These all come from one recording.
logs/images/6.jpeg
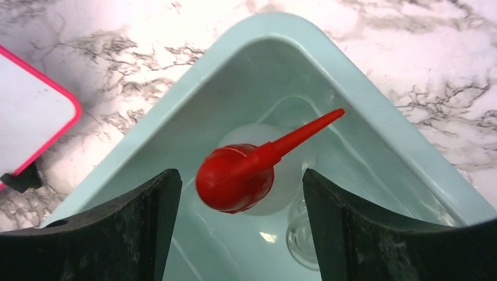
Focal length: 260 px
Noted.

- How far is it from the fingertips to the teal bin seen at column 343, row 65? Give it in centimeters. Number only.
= 8.1
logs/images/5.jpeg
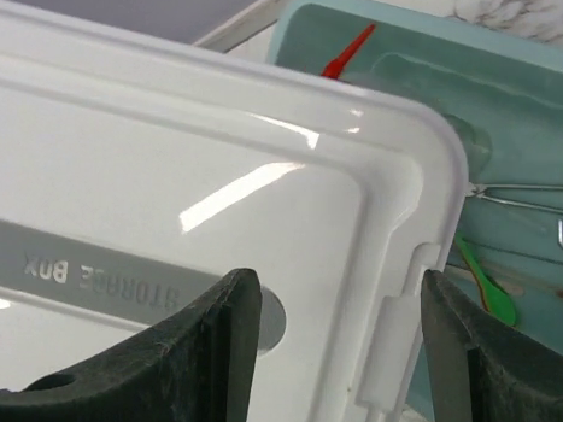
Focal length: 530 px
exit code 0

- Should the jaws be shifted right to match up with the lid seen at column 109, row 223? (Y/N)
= N
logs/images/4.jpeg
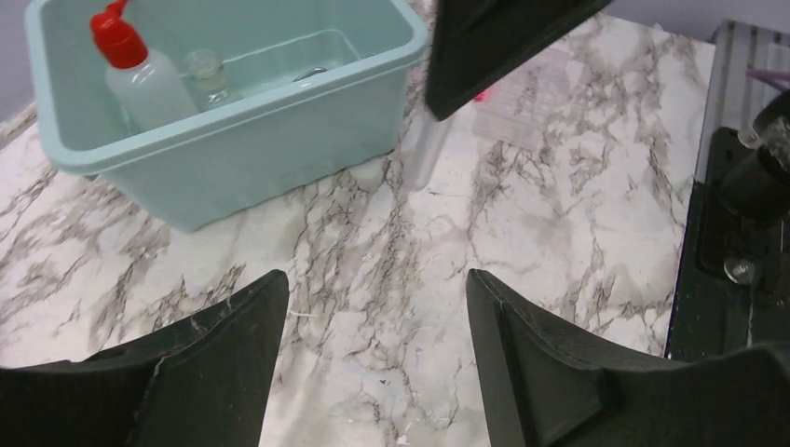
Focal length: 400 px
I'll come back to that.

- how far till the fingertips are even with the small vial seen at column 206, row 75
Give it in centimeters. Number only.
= 28.0
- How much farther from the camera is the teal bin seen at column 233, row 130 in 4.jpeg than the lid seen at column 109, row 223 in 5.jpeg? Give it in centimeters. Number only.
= 7.5
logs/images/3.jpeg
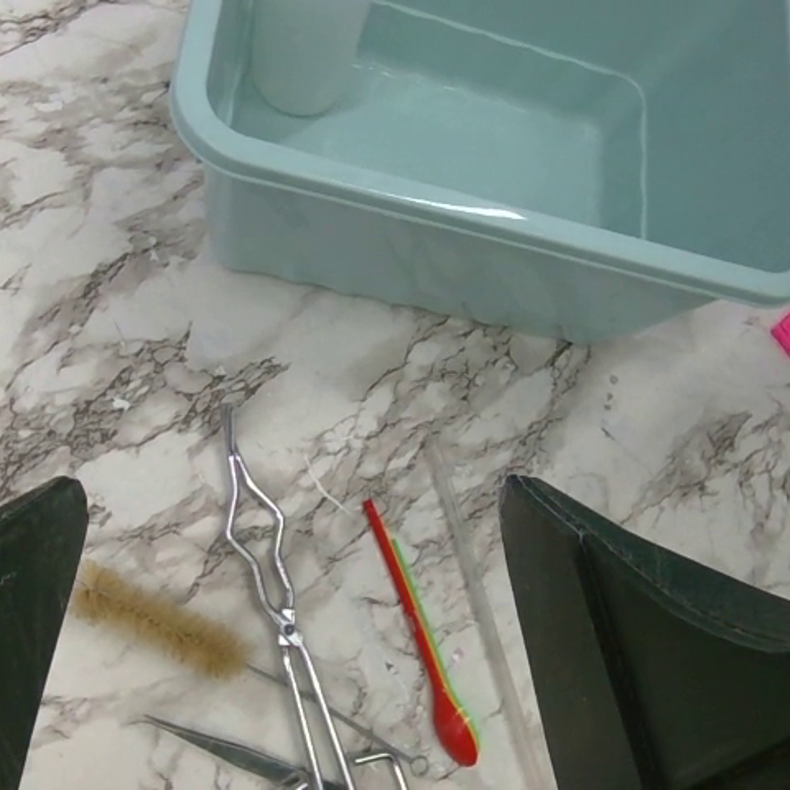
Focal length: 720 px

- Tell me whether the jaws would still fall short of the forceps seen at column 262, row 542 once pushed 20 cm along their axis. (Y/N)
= N
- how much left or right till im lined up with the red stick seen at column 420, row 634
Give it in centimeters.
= right 5.5
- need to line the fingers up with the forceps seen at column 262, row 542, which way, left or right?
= left
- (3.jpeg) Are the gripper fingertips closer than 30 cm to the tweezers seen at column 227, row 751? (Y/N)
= Y
